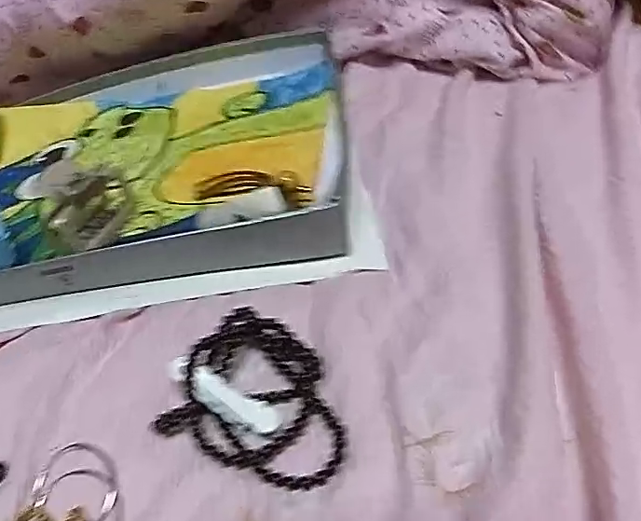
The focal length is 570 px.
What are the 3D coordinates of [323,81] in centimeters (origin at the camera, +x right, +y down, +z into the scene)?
(0.6, -14.5, 44.8)

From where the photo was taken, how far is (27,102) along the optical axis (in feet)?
1.62

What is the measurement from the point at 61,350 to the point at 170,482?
11.4 cm

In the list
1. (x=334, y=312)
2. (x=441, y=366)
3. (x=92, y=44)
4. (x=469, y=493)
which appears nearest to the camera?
(x=469, y=493)

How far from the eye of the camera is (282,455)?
0.22 meters

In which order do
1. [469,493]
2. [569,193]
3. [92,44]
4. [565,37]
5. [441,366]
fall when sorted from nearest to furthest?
[469,493], [441,366], [569,193], [565,37], [92,44]

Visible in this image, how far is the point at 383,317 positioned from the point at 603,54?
314 millimetres

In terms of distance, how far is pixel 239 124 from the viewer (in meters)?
0.43

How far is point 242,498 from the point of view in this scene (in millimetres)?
212

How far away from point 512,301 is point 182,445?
0.16 m

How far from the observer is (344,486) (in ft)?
0.68

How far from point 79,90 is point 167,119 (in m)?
0.11

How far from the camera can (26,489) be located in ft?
0.75

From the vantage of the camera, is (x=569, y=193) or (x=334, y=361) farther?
(x=569, y=193)

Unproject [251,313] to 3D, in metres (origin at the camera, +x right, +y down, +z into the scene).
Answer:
(-0.035, 0.026, 0.284)

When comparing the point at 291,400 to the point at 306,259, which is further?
the point at 306,259

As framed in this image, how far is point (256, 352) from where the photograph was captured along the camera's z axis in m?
0.27

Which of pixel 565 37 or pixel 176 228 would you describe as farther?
pixel 565 37

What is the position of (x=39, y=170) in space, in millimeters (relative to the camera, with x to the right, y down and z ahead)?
(-238, -87, 451)

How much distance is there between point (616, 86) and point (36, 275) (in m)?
0.41

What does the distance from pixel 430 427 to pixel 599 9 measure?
355 mm

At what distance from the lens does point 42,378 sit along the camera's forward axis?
10.90 inches

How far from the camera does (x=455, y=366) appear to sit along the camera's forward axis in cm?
23.8
